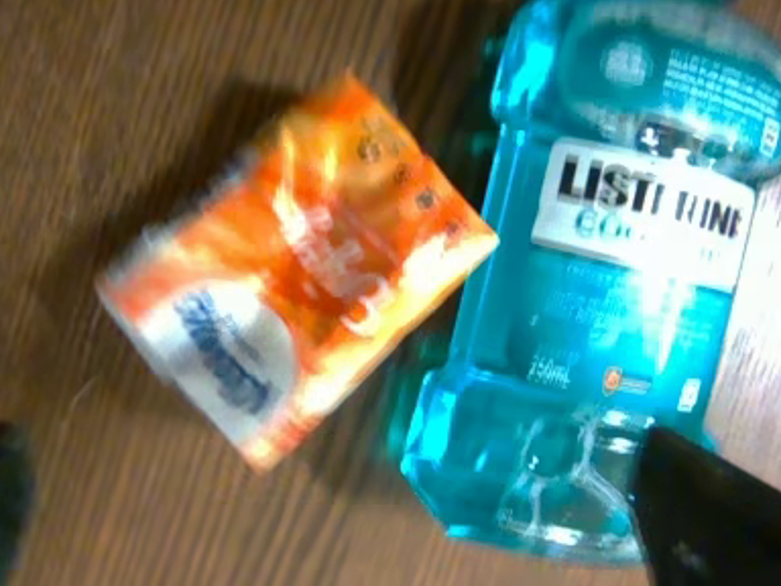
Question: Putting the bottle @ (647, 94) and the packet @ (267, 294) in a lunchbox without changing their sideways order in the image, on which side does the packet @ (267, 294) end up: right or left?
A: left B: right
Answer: A

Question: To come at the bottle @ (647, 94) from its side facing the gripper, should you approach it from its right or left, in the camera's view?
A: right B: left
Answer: B

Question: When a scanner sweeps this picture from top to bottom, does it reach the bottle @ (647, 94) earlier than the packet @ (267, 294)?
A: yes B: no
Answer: A

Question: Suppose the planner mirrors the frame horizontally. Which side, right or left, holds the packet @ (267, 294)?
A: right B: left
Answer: A

